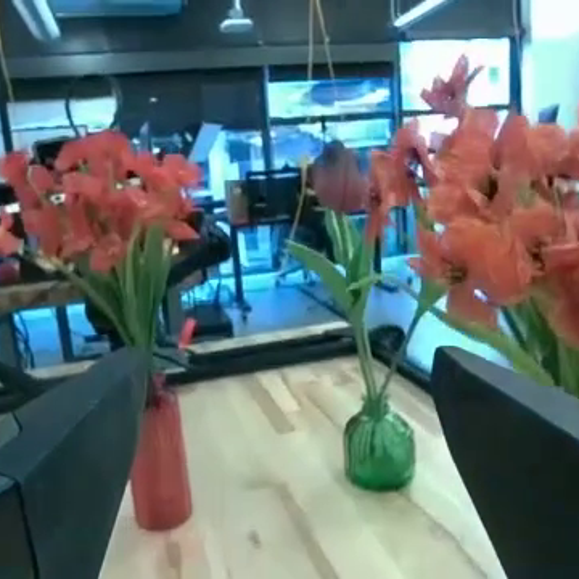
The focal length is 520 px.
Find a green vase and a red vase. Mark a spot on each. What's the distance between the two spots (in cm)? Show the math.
Green vase: pixel (378, 433), depth ≈ 47.0 cm
Red vase: pixel (161, 489), depth ≈ 44.4 cm
Offset across the image ≈ 19.7 cm
Depth offset = 47.0 − 44.4 = 2.6 cm
Distance = √(offset across the image² + depth offset²) = √(19.7² + 2.6²) = 19.9 cm
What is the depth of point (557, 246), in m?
0.153
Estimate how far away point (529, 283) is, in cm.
15.6
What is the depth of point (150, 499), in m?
0.445
